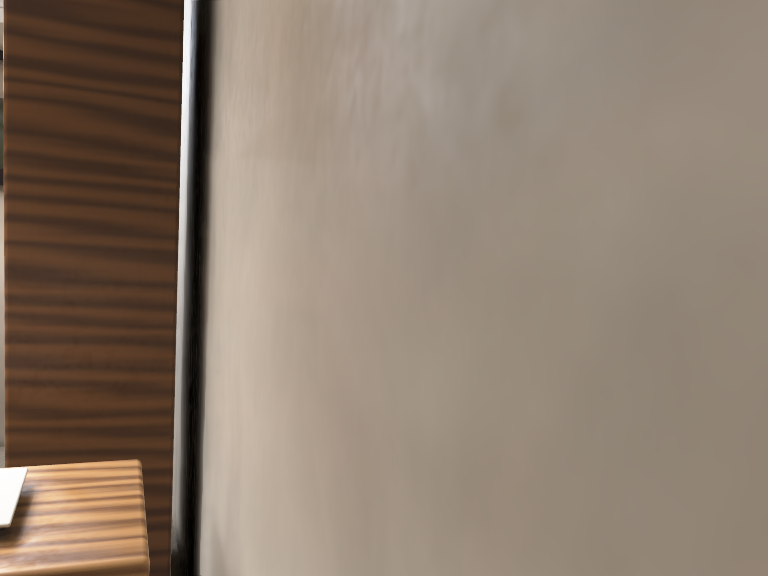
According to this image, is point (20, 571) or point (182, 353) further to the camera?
point (182, 353)

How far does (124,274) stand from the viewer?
162.0cm

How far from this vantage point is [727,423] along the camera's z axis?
0.827 ft

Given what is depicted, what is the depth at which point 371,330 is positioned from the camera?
606 mm

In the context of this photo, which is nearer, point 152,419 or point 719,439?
point 719,439

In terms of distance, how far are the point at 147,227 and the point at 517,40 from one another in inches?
54.21

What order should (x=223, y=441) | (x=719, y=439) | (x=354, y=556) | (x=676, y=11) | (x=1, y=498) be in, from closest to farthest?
(x=719, y=439) → (x=676, y=11) → (x=354, y=556) → (x=1, y=498) → (x=223, y=441)

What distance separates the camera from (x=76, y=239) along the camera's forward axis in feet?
5.174

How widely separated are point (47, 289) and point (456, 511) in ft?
4.499

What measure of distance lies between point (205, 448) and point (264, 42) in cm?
101.0

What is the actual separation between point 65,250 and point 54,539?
0.680 metres

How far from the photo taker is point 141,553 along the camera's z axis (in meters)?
1.093

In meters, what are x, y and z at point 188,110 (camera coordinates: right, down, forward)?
(-0.612, -0.556, 2.249)

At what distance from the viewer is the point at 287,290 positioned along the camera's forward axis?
2.974 feet

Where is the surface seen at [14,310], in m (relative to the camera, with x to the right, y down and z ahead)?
(-0.799, 0.049, 1.553)

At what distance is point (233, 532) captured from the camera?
50.77 inches

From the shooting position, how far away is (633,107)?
0.300 metres

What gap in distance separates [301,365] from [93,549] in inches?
21.09

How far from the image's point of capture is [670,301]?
0.915 ft

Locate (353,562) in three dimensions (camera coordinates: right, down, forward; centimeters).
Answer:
(-2.7, 24.6, 64.3)

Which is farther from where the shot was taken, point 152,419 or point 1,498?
point 152,419

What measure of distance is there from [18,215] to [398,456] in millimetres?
1296

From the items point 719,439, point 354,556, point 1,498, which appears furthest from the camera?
point 1,498
